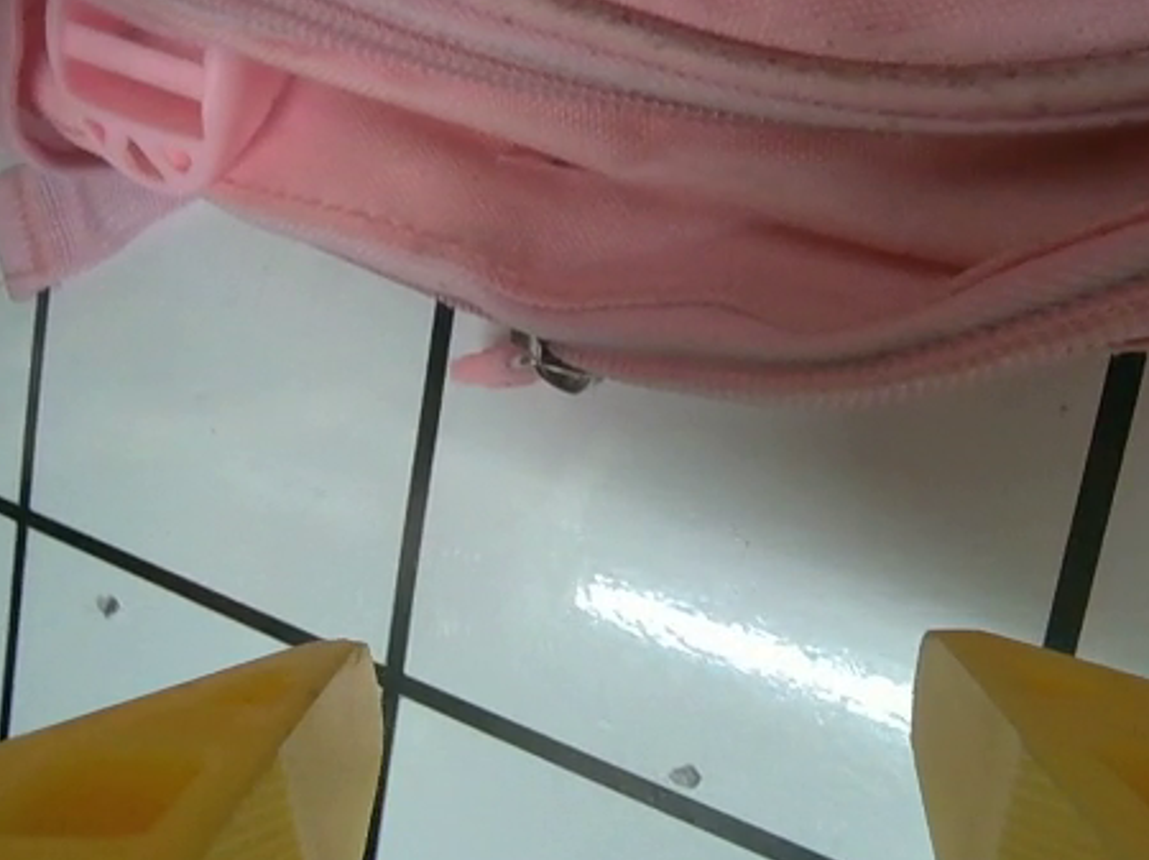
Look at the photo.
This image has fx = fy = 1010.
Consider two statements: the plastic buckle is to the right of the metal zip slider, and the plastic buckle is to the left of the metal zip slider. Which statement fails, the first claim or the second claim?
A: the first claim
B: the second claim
A: the first claim
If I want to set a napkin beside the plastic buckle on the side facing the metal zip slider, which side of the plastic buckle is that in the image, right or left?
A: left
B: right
B: right
